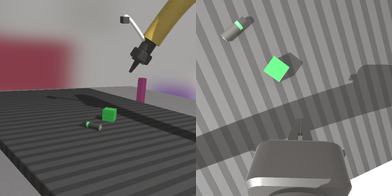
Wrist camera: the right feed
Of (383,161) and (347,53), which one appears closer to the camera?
(347,53)

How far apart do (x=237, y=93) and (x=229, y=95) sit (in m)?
0.018

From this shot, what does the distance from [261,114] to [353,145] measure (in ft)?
0.934

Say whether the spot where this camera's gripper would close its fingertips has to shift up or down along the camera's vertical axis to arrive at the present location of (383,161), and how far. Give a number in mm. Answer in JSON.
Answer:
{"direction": "down", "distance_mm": 177}

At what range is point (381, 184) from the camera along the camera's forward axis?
1.161 meters

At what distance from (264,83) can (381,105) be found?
348mm

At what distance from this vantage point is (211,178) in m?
0.352

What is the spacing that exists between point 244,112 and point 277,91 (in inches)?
3.88

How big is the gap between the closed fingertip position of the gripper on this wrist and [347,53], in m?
0.270

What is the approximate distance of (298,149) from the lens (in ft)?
0.343

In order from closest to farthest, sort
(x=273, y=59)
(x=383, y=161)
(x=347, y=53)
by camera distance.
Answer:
1. (x=273, y=59)
2. (x=347, y=53)
3. (x=383, y=161)

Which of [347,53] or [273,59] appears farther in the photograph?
[347,53]

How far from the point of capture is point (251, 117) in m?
0.344

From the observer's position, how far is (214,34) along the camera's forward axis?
0.317 m

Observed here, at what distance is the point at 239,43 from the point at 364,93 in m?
0.360

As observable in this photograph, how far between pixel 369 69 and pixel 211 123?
0.449m

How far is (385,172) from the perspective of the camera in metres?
1.152

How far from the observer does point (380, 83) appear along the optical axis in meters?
0.367

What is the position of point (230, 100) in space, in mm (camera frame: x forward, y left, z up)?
(335, 158, -6)

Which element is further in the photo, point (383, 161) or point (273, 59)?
point (383, 161)

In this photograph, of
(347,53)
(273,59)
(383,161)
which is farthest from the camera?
(383,161)

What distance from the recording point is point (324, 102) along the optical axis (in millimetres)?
357

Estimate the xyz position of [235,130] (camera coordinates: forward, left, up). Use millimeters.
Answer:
(344, 148, -83)

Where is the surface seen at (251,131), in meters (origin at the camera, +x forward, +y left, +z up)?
(0.348, 0.112, -0.087)

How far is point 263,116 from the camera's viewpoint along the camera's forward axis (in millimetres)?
347

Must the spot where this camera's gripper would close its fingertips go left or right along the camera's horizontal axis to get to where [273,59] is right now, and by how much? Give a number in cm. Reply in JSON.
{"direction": "left", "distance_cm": 5.5}
